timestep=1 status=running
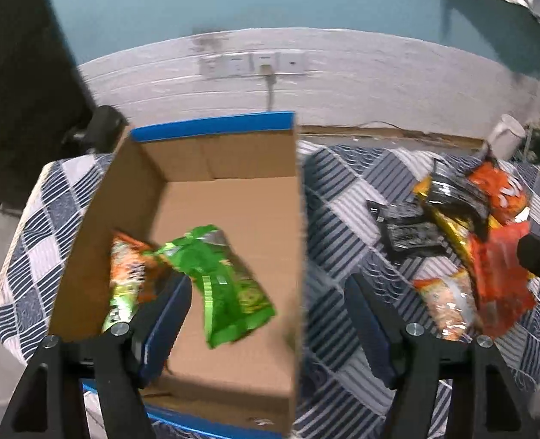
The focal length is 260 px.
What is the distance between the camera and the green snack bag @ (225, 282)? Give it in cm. 24.4 cm.
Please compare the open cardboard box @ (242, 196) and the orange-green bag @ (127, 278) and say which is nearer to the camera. The orange-green bag.
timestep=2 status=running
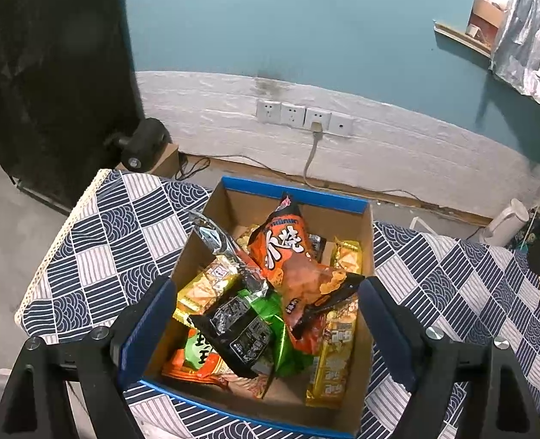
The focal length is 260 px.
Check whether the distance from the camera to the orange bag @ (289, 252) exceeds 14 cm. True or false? True.
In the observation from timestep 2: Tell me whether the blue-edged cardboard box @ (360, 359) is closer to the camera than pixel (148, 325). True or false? False.
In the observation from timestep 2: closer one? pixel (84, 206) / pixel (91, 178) Pixel (84, 206).
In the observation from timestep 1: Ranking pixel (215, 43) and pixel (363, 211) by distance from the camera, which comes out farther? Pixel (215, 43).
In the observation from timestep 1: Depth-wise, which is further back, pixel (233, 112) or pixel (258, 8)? Pixel (233, 112).
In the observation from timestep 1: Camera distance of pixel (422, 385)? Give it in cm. 4.9 cm.
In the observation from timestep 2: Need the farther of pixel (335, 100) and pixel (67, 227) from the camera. Pixel (335, 100).
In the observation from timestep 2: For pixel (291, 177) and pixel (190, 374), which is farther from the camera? Pixel (291, 177).
